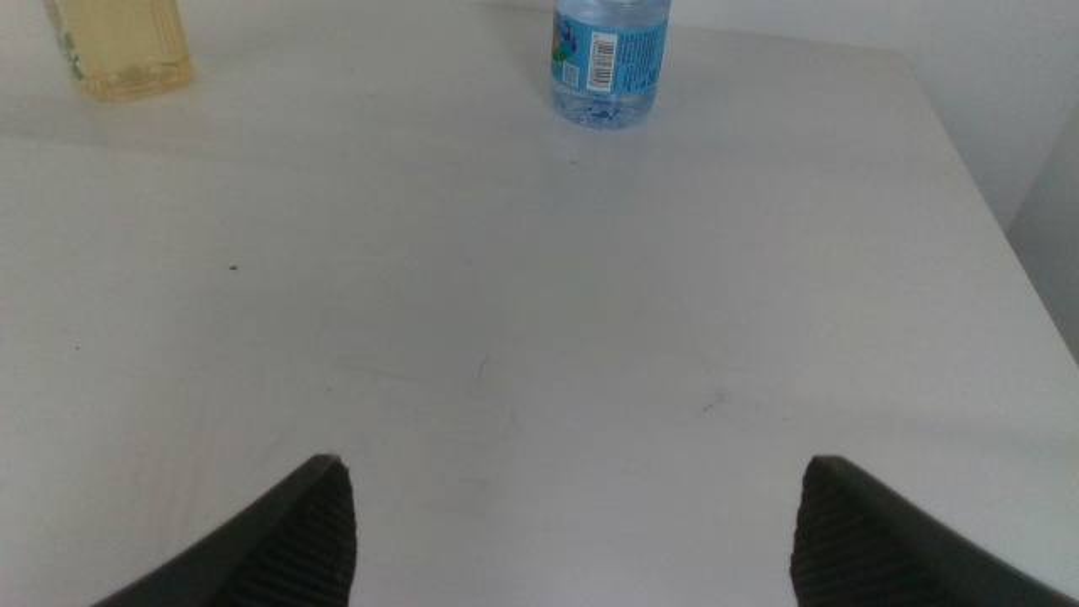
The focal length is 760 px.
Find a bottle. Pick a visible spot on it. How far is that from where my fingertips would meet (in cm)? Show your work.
Where the fingertips would meet: at (582, 506), depth ≈ 11.9 cm
Bottle: at (609, 36), depth ≈ 43.4 cm
Forward = object depth − fingertip depth = 43.4 − 11.9 = 31.5 cm
Right of the fingertips ≈ 3.3 cm
Down from the fingertips ≈ -18.3 cm
Distance = √(forward² + right² + down²) = √(31.5² + 3.3² + (-18.3)²) = 36.6 cm
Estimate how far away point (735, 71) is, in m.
0.545
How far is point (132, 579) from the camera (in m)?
0.235
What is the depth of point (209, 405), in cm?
28.7
